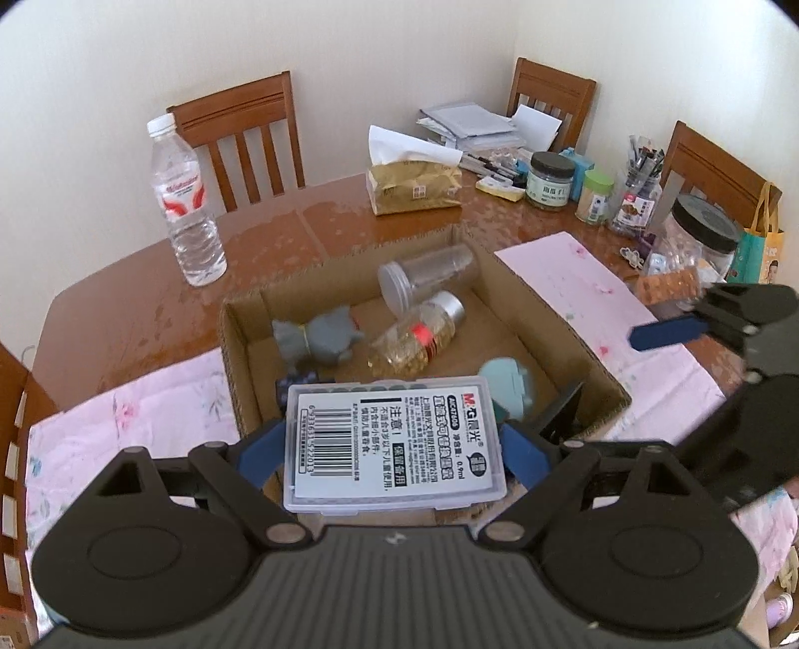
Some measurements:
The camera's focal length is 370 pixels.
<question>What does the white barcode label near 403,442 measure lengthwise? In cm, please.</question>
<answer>7.5 cm</answer>
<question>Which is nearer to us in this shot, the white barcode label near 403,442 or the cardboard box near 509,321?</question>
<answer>the white barcode label</answer>
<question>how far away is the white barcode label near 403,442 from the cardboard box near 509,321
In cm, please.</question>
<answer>23.6 cm</answer>
